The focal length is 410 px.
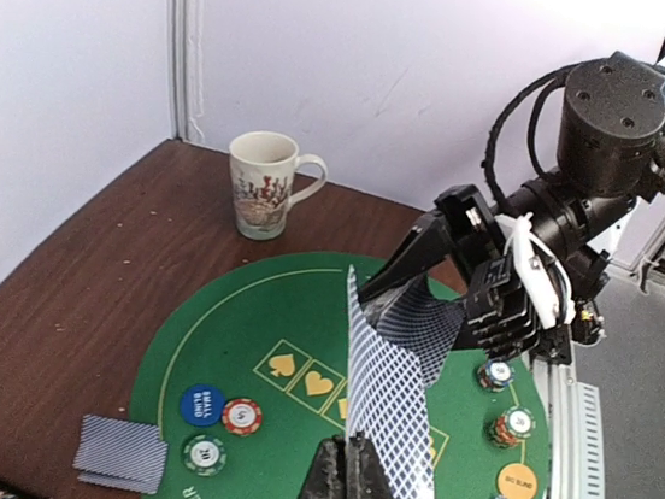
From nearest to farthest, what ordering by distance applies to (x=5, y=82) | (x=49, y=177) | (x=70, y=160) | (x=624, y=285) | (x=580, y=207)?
1. (x=580, y=207)
2. (x=5, y=82)
3. (x=49, y=177)
4. (x=70, y=160)
5. (x=624, y=285)

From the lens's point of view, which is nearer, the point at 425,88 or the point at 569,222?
the point at 569,222

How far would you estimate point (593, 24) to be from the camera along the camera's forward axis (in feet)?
1.538

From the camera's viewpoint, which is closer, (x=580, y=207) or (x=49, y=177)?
(x=580, y=207)

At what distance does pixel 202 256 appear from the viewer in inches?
21.87

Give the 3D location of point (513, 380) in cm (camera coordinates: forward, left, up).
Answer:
(46.6, -23.1, -16.8)

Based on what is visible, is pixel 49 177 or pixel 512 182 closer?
pixel 49 177

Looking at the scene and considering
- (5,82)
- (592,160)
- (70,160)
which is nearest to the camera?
(592,160)

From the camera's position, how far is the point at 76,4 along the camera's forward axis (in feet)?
1.429

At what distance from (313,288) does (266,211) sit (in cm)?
12.5

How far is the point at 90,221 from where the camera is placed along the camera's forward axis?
0.573m

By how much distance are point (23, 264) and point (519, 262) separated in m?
0.633

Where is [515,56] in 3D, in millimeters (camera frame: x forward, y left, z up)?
(547, -287, 306)

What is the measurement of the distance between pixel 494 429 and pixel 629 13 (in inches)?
24.78

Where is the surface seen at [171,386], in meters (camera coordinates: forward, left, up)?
(0.403, 0.176, -0.149)

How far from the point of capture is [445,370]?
468mm

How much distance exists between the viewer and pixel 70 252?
0.519 metres

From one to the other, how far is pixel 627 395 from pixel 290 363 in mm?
481

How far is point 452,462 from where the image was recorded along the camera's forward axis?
381 millimetres

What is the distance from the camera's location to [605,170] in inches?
7.04

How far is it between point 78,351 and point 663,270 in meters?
1.083

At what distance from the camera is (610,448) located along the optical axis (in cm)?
39.3

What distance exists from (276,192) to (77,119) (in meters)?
0.353
